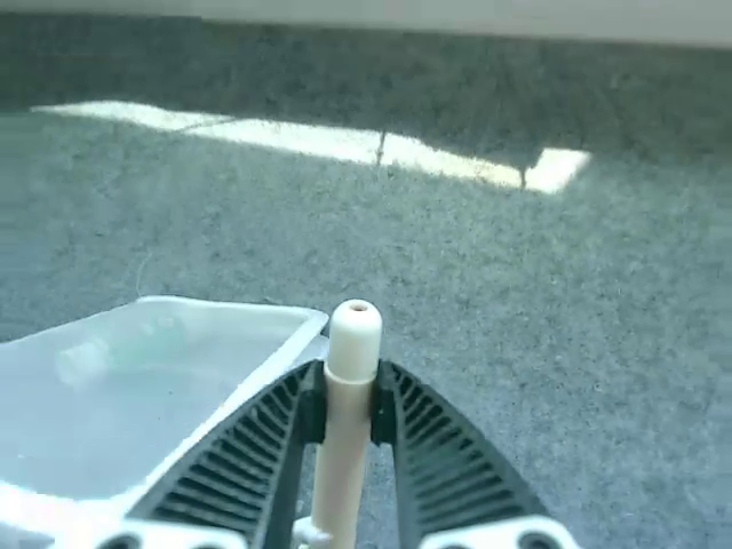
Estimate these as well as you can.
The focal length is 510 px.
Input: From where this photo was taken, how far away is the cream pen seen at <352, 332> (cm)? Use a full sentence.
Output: The cream pen seen at <352, 332> is at a depth of 12 cm.
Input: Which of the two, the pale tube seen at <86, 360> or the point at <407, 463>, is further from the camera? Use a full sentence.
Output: Ranking the pale tube seen at <86, 360> and the point at <407, 463> by depth, the farther comes out as the pale tube seen at <86, 360>.
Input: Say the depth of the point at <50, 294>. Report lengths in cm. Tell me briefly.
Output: The depth of the point at <50, 294> is 35 cm.
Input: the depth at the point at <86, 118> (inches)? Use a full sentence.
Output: Looking through the camera, the point at <86, 118> is about 16 in away.
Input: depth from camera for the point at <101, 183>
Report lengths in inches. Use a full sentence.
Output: The camera is separated from the point at <101, 183> by 15 in.
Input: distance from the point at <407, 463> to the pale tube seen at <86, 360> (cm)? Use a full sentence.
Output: The distance separating the point at <407, 463> and the pale tube seen at <86, 360> is roughly 28 cm.
